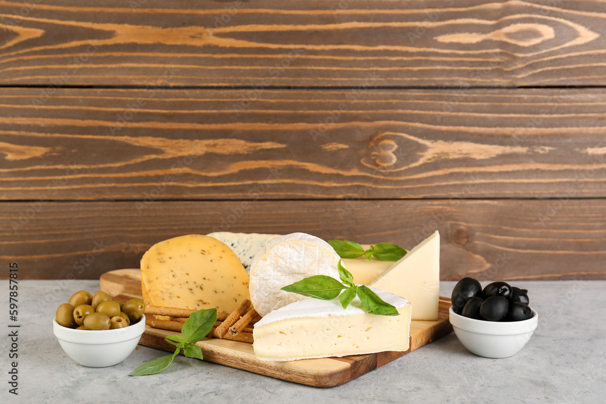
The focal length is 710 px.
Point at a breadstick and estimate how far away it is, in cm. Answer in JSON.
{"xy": [212, 333], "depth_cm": 67.6}
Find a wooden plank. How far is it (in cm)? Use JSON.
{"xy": [288, 368], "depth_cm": 61.0}
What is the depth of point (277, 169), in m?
0.954
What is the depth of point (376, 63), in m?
0.947
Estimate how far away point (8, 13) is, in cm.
92.4
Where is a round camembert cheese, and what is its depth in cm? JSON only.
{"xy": [288, 269], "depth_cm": 69.0}
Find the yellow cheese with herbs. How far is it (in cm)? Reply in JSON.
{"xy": [193, 274], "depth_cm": 75.0}
